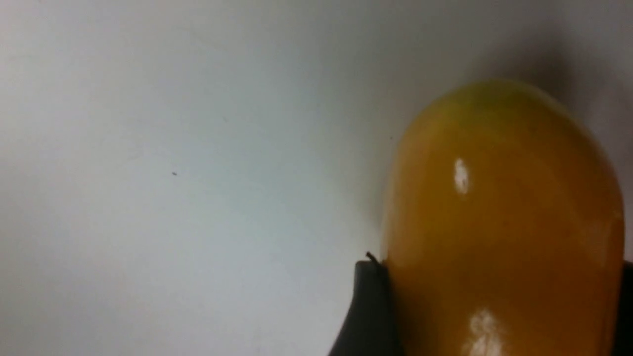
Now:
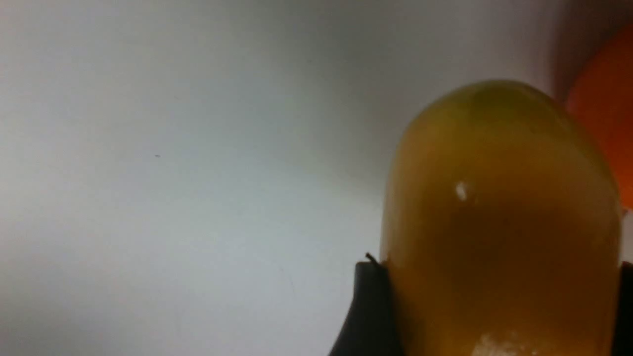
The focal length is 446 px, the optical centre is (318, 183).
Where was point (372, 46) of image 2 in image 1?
hidden
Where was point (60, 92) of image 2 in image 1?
[88, 45]
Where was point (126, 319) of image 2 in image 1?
[56, 327]
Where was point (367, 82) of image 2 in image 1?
hidden
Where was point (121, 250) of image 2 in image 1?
[82, 251]
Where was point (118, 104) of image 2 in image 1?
[153, 86]
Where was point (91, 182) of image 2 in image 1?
[80, 162]
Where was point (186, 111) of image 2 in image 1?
[228, 125]
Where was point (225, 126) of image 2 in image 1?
[266, 160]
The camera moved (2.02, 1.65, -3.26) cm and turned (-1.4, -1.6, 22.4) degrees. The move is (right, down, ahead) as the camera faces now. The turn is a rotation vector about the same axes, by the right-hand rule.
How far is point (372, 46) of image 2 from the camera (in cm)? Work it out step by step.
In image 1: hidden, so can't triangulate
Depth by eye ≈ 16.4 cm
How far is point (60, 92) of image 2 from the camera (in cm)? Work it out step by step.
In image 1: (88, 45)
Lens distortion: small
Without the rotation = (88, 45) rotated by (1.4, 1.6, -22.4) degrees = (65, 131)
Disparity in y = 131 - 92 = 39 px
Pixels from centre = 131 - 183 = -52 px
Depth = (focal length * move down - pixels from centre * move ahead) / disparity = (446 * 1.65 - (-52) * (-3.26)) / 39 = (735.9 - 169.52) / 39 = 566.38 / 39 = 14.5 cm
